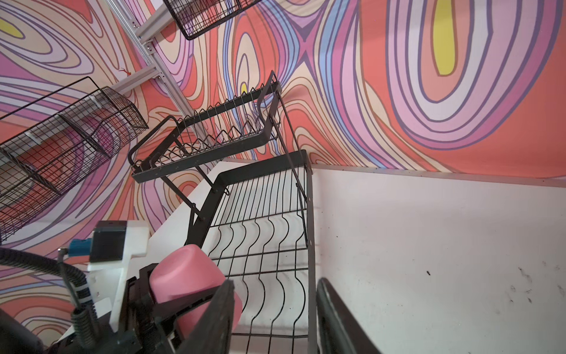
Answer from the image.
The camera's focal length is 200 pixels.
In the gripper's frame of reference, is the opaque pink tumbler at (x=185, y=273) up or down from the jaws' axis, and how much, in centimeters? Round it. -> For the arm to point straight at the opaque pink tumbler at (x=185, y=273), its up/down shift in gripper coordinates is 10 cm down.
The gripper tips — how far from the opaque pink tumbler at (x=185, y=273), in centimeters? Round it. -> About 16 cm from the opaque pink tumbler at (x=185, y=273).
